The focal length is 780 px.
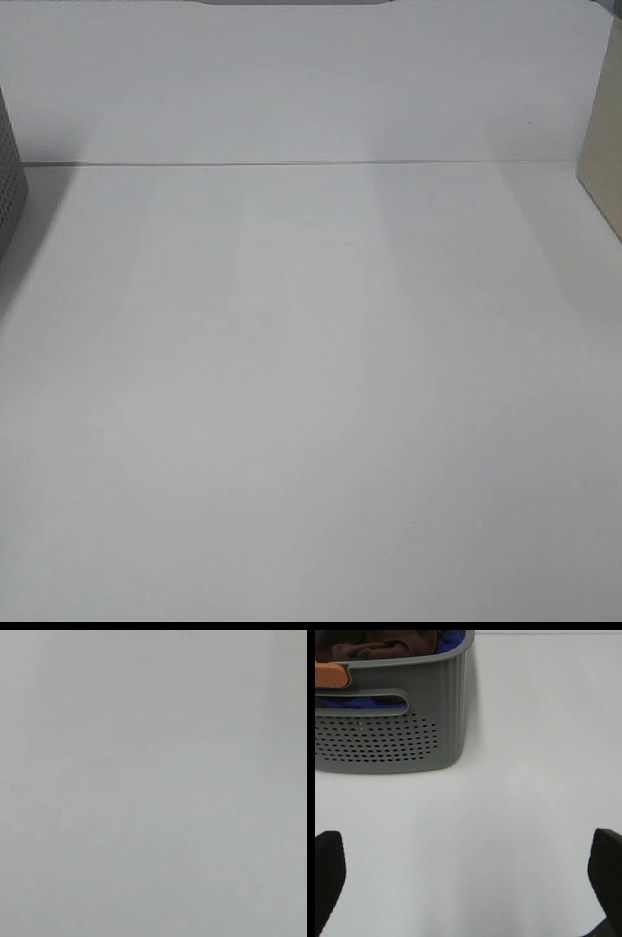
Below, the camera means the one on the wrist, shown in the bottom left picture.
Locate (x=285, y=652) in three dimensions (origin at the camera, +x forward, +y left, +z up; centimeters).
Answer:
(57.5, -9.7, 9.6)

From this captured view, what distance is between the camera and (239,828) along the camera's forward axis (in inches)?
18.32

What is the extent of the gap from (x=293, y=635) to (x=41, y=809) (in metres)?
0.24

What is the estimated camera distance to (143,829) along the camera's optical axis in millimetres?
467

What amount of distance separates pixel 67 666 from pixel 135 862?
180mm

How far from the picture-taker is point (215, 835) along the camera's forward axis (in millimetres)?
462

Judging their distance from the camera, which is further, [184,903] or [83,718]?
[83,718]

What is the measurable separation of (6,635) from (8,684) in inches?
2.10

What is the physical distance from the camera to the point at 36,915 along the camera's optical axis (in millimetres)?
429

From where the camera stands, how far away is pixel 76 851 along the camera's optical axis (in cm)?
45.7

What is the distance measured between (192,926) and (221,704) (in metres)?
0.18

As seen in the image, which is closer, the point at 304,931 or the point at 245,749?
the point at 304,931

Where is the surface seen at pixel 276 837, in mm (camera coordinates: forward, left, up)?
(459, -73, -32)

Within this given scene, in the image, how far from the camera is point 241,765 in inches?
19.66

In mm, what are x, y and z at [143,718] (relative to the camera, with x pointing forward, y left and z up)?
(531, 6, 43)

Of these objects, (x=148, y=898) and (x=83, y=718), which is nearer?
(x=148, y=898)

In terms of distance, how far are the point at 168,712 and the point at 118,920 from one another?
0.547 ft

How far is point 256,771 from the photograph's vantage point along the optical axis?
49.6 centimetres

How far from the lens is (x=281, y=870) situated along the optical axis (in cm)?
44.3

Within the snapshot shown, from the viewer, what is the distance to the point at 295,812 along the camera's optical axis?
47.2 centimetres
